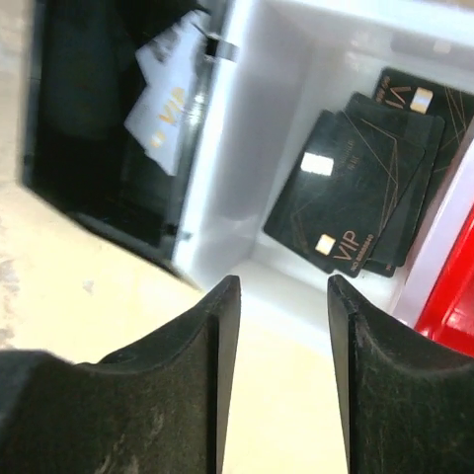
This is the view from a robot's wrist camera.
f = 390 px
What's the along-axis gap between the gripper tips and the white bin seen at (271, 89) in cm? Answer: 11.0 centimeters
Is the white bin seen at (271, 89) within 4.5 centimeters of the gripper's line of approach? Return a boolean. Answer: true
